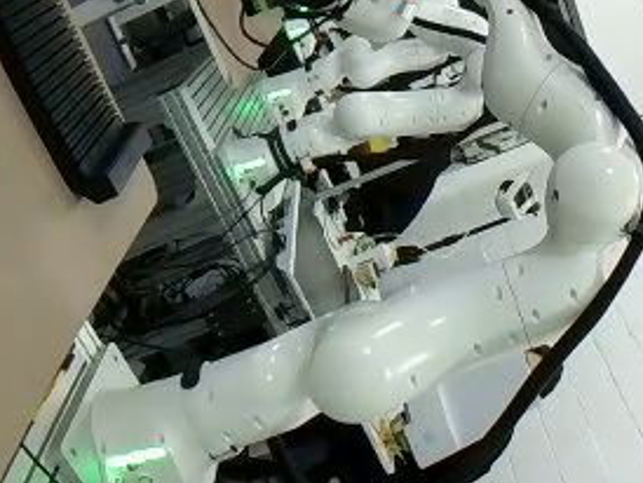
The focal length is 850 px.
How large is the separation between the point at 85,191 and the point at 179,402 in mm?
272

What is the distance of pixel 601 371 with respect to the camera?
10.263 ft

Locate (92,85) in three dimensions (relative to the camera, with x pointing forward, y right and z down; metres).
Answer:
(0.996, -0.280, -0.190)

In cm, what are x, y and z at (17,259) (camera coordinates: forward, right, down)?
(74.7, -28.1, 1.4)

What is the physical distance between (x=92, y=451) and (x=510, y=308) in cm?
51.6

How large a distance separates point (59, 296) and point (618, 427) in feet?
8.18

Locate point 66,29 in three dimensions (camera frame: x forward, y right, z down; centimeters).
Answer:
(97.9, -31.3, -25.8)

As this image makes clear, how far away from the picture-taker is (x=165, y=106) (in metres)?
1.94

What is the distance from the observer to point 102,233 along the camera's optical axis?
0.94 metres

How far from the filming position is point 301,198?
238.5 cm

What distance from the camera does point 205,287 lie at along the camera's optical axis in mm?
2450

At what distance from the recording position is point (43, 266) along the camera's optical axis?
0.79 meters

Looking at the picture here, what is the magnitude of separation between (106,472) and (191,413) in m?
0.13

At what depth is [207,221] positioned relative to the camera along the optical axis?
6.782 feet

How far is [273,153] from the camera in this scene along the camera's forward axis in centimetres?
219.1

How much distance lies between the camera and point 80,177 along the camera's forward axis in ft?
2.93
